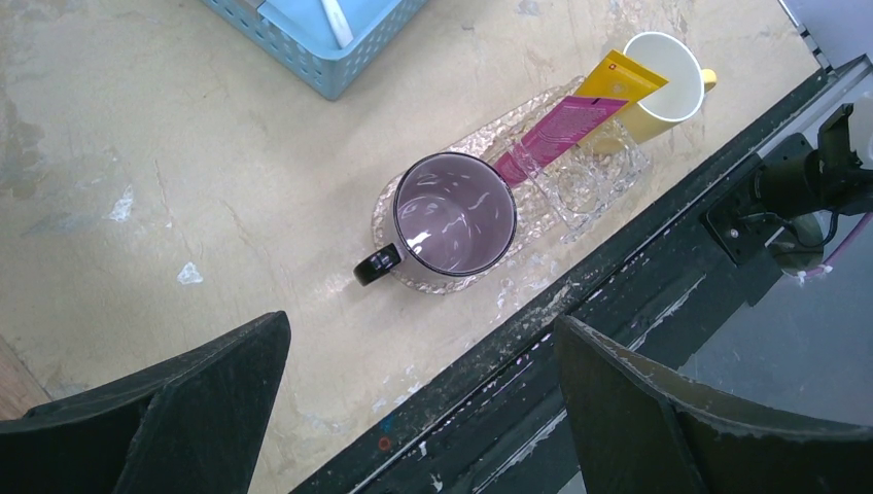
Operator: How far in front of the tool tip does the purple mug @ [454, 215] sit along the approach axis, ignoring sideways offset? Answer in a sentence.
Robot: The forward distance from the fingertips along the approach axis to the purple mug @ [454, 215] is 7.8 inches.
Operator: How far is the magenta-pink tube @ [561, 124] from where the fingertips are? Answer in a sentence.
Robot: The gap from the gripper tips to the magenta-pink tube @ [561, 124] is around 8.1 inches.
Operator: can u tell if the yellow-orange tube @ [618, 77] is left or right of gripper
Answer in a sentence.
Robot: To line up with the yellow-orange tube @ [618, 77], the gripper must shift right.
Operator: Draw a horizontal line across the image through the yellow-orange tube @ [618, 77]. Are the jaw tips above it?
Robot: No.
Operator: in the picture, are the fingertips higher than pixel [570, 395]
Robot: Yes.
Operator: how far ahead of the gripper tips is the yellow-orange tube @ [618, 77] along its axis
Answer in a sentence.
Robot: To be level with the yellow-orange tube @ [618, 77], the gripper must still advance 8.2 inches.
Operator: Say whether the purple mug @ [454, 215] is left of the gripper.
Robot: no
